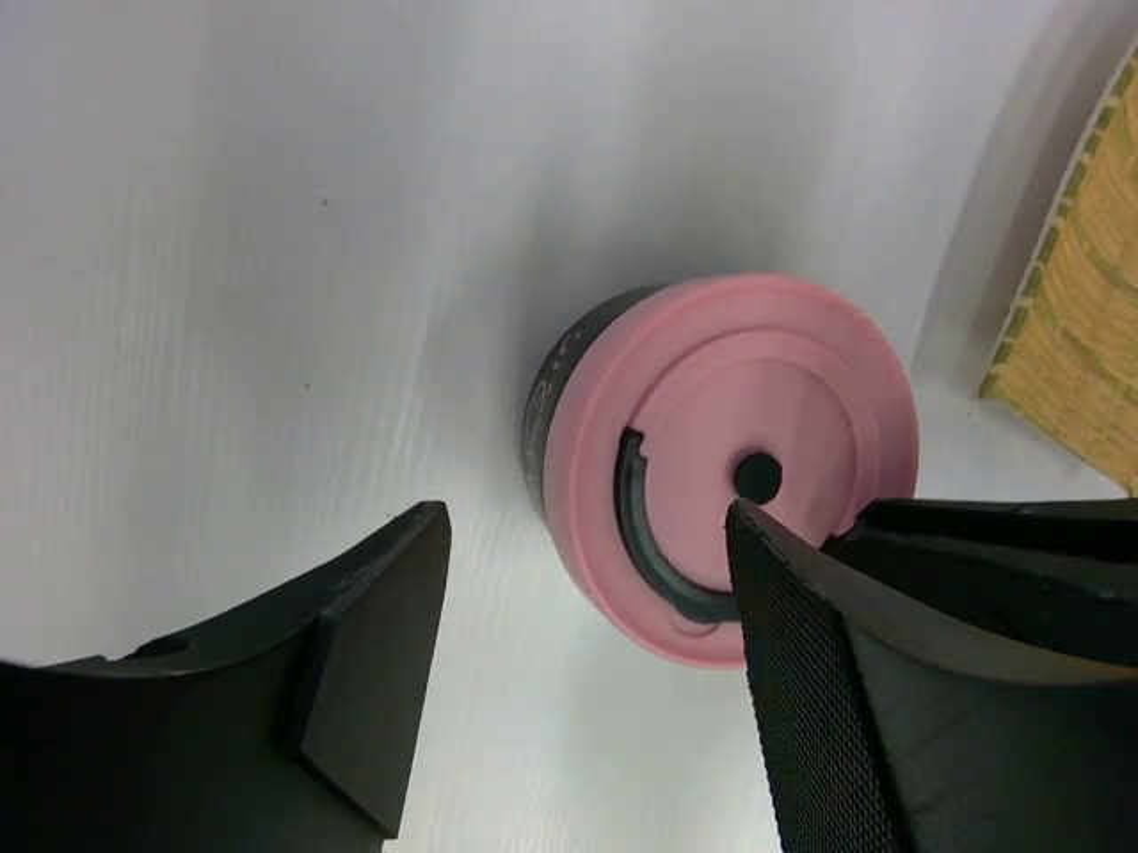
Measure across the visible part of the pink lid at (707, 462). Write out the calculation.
True span ≈ 11.8 cm
Endpoints: (582, 588), (860, 311)
Apparent span = √((860 − 582)² + (588 − 311)²) = 392 px
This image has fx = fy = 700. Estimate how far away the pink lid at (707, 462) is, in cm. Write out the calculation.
Distance from the camera = focal length × true span / apparent span = 700 × 11.8 / 392 = 21.1 cm
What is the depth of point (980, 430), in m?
0.329
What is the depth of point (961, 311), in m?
0.311
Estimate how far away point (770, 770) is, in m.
0.113
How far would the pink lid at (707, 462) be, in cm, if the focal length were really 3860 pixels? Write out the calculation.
Distance from the camera = focal length × true span / apparent span = 3860 × 11.8 / 392 = 116.2 cm
